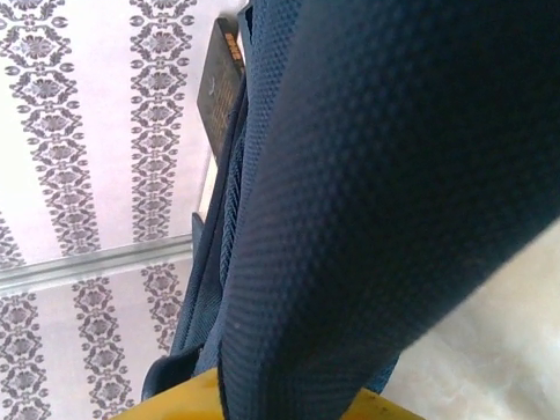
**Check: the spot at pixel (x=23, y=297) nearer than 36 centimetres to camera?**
nope

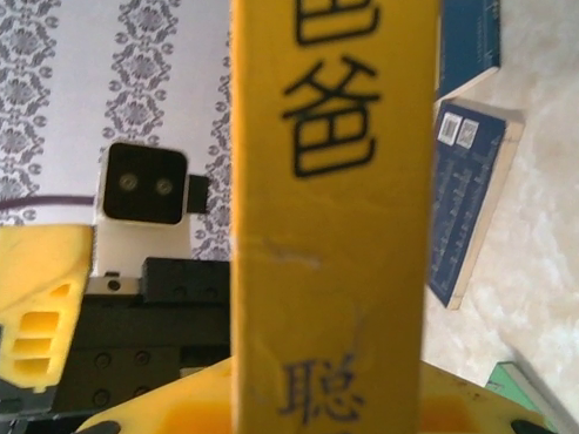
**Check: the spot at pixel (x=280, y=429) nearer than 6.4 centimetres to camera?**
yep

